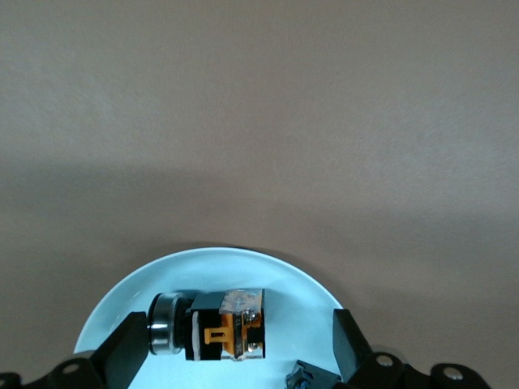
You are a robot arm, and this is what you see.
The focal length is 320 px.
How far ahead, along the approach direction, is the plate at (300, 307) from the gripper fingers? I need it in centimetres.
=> Approx. 4.0 cm.
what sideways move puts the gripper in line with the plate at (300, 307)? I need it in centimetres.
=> 3.5 cm to the right.
